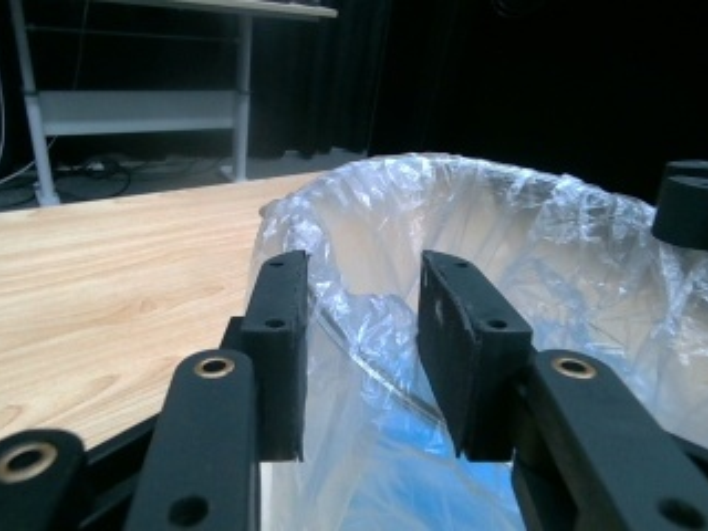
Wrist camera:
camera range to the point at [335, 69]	2.349 meters.
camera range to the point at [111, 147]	1.960 meters.
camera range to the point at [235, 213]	0.473 meters.
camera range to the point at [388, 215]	0.192 meters.
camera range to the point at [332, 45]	2.284 meters.
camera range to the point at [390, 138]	1.589 meters.
